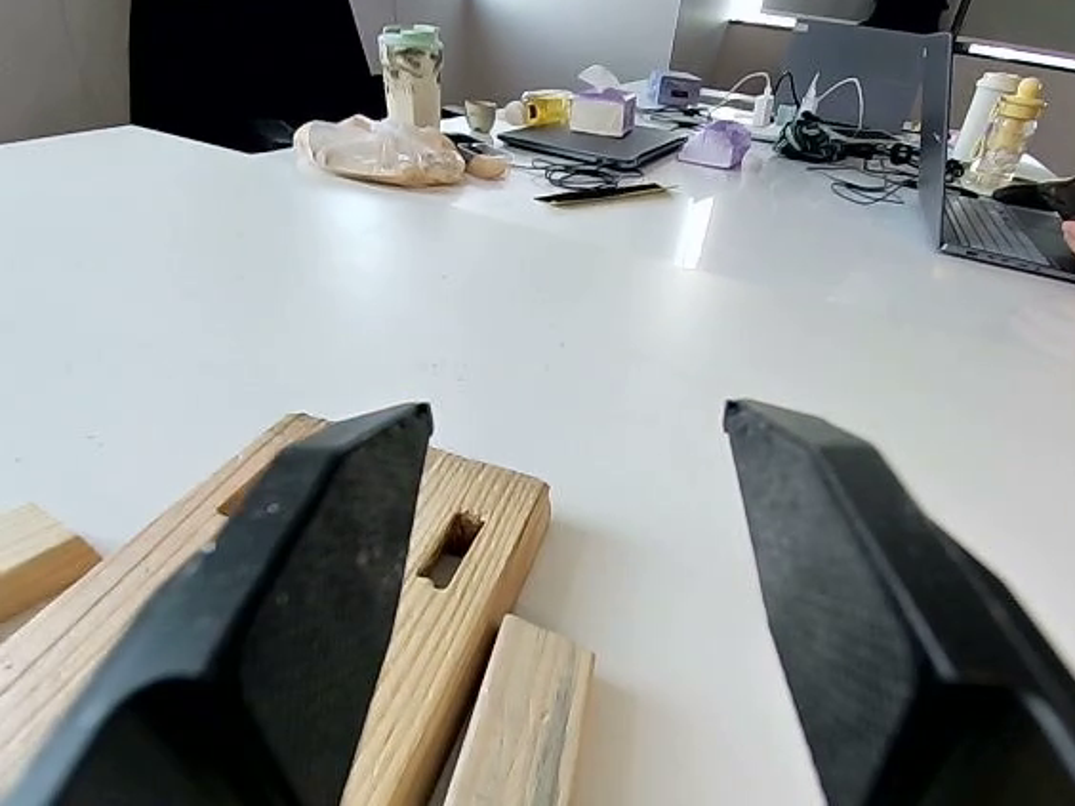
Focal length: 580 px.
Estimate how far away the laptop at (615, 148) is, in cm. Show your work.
True size ~ 25.4 cm
Endpoints: (511, 148), (679, 148)
Size in the image = 679 - 511 = 168 px
Distance from the camera = focal length * true size / size in the image = 580 * 25.4 / 168 = 87.7 cm
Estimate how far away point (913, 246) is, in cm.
63.0
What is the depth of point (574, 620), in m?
0.215
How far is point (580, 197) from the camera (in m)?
0.662
